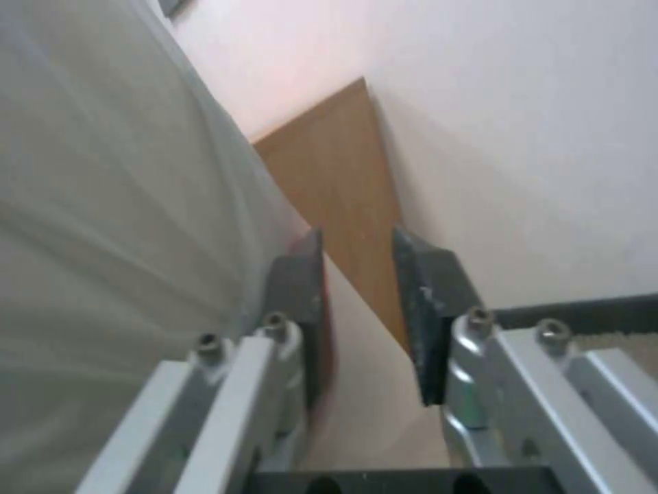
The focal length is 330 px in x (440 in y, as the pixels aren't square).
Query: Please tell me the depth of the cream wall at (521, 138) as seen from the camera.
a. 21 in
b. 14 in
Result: a
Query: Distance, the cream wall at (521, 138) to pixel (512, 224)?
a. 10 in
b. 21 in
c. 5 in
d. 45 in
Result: c
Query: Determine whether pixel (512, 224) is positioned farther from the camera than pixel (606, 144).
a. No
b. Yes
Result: b
